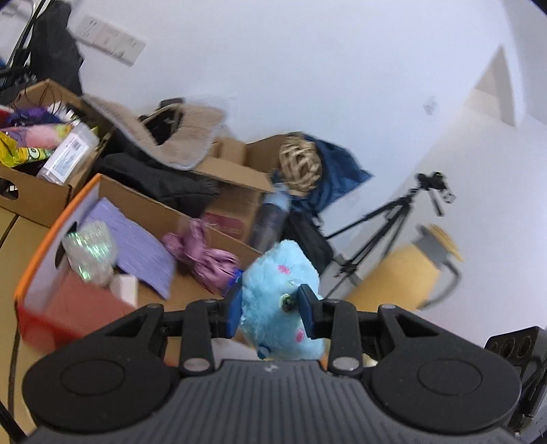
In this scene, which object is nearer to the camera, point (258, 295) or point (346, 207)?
point (258, 295)

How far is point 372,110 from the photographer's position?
968 millimetres

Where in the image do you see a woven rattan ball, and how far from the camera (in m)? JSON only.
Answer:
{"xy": [301, 164], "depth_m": 0.830}

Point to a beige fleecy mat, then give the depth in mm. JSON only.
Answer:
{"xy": [178, 136], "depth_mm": 476}

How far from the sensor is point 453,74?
37.69 inches

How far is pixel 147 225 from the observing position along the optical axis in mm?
323

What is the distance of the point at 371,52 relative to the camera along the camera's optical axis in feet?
2.602

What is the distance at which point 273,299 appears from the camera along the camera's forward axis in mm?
142

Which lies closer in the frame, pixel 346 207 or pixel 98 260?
pixel 98 260

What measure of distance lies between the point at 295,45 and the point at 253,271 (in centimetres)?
86.2

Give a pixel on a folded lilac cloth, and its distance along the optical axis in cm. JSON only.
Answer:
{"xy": [136, 235], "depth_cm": 28.6}

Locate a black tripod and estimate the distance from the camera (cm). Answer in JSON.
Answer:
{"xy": [392, 222], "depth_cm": 99.8}

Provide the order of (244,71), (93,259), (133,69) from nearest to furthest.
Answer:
(93,259), (133,69), (244,71)

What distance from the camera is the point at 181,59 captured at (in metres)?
0.629

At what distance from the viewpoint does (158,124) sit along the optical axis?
550mm

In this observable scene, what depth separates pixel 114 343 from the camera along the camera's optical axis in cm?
6.2

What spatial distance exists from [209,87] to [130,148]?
47.2cm

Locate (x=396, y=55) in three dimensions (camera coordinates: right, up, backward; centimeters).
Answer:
(54.0, 75.2, -82.5)

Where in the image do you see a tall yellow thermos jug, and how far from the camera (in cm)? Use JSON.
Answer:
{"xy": [406, 273], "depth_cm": 44.3}

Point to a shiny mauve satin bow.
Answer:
(204, 256)

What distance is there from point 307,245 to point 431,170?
1.181 meters

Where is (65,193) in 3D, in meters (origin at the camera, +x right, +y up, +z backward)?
(-0.233, 0.040, -0.216)

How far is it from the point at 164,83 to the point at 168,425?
854 mm
